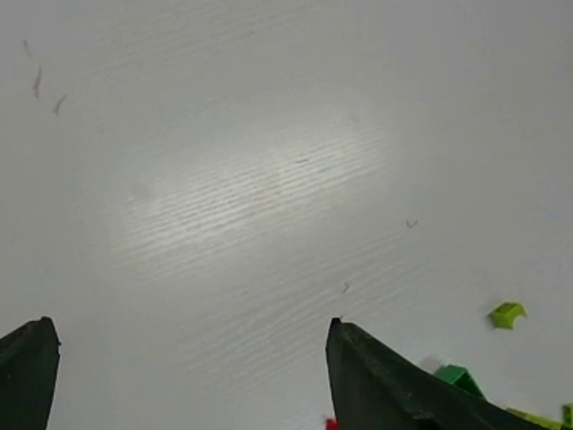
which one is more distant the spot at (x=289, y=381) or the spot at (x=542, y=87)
The spot at (x=542, y=87)
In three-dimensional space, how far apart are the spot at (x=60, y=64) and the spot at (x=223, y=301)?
17.3 cm
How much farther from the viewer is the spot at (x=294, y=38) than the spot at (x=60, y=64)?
5.7 cm
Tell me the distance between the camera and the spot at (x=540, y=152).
48.2 cm
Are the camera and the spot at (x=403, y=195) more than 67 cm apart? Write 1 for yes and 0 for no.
0
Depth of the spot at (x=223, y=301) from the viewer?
38.4 cm
